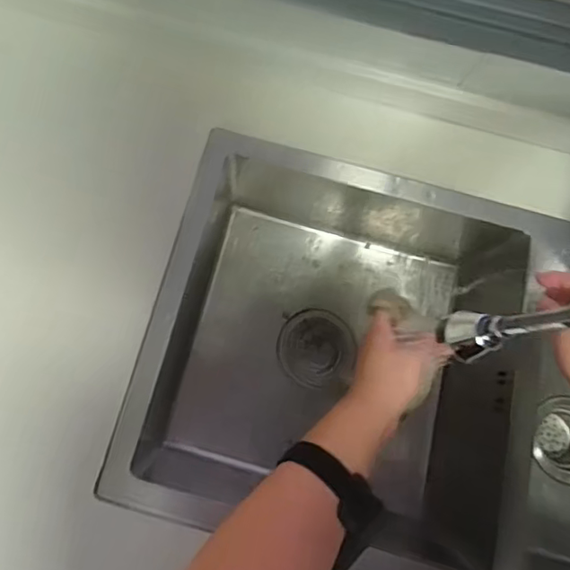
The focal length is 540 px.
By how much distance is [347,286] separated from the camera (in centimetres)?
81.8

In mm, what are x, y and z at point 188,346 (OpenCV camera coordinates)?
(-135, 81, 761)

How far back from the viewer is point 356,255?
0.824 m

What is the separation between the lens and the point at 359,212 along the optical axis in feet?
2.673

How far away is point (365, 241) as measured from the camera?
830 millimetres

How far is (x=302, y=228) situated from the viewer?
32.18 inches

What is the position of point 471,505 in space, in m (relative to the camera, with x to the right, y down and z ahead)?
(0.195, 0.228, 0.640)

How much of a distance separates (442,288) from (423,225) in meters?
0.097

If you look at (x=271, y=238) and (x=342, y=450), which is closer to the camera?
(x=342, y=450)

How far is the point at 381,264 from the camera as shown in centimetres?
82.5

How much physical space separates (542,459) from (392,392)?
439 mm

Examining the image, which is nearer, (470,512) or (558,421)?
(470,512)

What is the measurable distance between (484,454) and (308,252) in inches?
13.28

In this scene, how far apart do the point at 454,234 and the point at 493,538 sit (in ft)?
1.207

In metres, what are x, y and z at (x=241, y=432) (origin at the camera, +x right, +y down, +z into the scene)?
(-0.063, 0.198, 0.797)

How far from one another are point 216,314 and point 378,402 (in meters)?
0.365

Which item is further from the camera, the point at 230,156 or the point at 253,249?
the point at 253,249

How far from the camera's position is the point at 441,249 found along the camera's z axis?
79.9 centimetres

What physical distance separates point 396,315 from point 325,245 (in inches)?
11.14

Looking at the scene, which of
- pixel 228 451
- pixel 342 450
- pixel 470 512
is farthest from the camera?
pixel 228 451

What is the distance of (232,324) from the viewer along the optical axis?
803 mm

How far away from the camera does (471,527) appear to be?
2.071 ft

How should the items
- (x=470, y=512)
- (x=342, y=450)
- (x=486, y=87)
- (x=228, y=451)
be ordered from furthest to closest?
(x=228, y=451)
(x=470, y=512)
(x=486, y=87)
(x=342, y=450)
